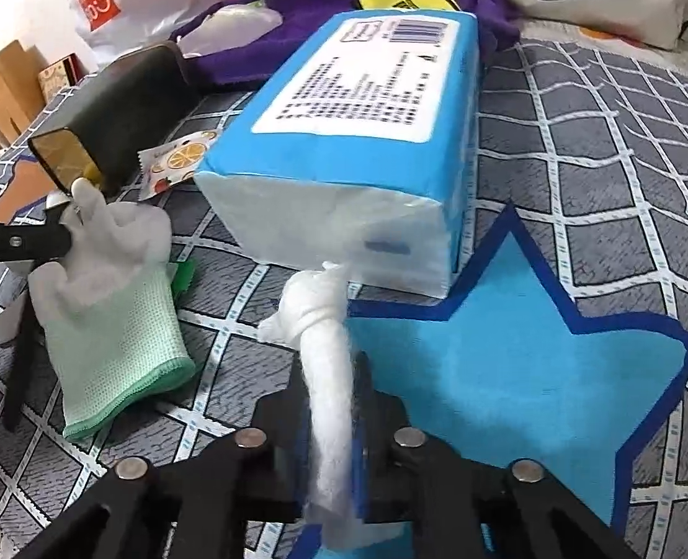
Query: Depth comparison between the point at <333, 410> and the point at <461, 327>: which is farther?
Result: the point at <461, 327>
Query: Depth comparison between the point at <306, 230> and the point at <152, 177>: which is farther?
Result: the point at <152, 177>
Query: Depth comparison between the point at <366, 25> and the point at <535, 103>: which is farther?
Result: the point at <535, 103>
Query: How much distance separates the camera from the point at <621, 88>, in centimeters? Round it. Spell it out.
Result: twenty-one centimetres
